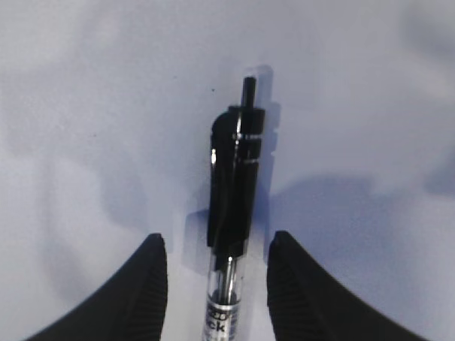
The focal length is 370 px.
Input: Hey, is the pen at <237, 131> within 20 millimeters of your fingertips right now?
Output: no
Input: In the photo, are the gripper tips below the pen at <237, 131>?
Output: yes
